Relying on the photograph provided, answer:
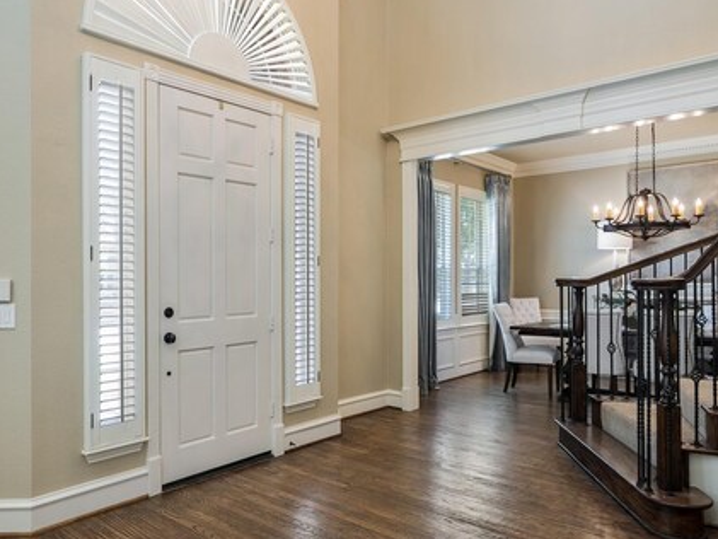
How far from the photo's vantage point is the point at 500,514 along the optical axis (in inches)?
120

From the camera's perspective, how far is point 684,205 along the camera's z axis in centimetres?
730

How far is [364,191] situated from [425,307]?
159 cm

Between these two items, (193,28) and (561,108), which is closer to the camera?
(193,28)

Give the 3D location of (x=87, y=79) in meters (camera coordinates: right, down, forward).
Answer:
(-1.53, -1.07, 2.94)

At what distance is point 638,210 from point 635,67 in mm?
2199

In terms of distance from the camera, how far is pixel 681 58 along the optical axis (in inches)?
161

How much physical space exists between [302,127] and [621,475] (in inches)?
128

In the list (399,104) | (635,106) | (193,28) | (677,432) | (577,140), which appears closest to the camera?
(677,432)

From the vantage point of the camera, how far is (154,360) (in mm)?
3205

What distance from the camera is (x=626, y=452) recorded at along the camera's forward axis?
3.56 metres

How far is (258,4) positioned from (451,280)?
4.40 meters

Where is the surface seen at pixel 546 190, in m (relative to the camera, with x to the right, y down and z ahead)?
(2.81, -1.19, 8.49)

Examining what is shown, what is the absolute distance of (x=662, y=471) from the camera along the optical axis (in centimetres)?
297

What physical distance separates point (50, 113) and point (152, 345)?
4.68 feet

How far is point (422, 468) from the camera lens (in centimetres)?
378

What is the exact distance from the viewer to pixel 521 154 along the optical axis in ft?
26.3

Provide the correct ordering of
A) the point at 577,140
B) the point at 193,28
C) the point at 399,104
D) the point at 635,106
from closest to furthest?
the point at 193,28 < the point at 635,106 < the point at 399,104 < the point at 577,140

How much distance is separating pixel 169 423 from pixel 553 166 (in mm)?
6912

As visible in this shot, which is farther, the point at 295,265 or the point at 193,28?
the point at 295,265

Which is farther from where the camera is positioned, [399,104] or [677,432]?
[399,104]

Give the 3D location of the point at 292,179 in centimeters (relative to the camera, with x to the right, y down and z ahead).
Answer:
(-53, -70, 420)

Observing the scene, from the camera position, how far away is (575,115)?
4434 mm
